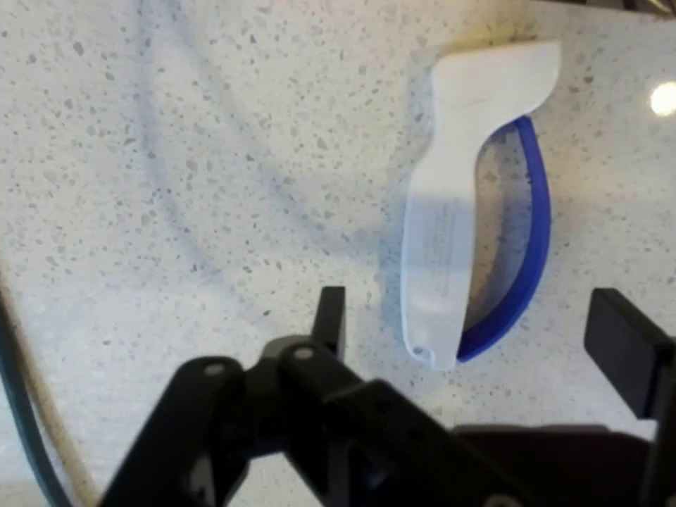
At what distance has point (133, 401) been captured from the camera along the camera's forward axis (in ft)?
0.911

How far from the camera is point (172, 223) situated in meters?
0.237

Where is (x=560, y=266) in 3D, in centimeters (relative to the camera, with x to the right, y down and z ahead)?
(10.2, 0.6, 23.0)

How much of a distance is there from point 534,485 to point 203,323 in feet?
0.659

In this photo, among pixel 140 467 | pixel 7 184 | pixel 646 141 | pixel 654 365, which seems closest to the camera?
pixel 140 467

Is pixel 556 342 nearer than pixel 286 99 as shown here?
No

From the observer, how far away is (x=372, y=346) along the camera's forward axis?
256mm

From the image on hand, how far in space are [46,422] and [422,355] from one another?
20.5 cm

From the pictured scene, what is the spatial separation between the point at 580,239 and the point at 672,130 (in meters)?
0.056

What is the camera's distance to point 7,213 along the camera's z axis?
0.788 feet

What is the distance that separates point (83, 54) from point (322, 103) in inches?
3.78

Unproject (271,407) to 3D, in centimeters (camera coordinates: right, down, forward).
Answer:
(-1.4, 3.4, 11.4)

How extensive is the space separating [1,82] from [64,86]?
25mm

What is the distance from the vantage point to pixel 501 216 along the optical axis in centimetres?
22.4

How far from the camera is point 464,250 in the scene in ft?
0.716

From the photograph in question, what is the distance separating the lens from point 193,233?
23.9 centimetres

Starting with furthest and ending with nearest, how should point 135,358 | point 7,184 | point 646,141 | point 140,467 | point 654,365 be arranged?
point 135,358 → point 7,184 → point 646,141 → point 654,365 → point 140,467

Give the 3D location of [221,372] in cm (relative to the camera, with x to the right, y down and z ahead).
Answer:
(-2.4, 2.5, 11.0)

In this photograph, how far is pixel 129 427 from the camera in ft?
0.933

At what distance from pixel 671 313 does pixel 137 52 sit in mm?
260

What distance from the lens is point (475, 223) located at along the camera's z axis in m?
0.221

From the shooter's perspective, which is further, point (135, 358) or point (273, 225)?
point (135, 358)

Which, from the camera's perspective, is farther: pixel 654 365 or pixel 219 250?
pixel 219 250
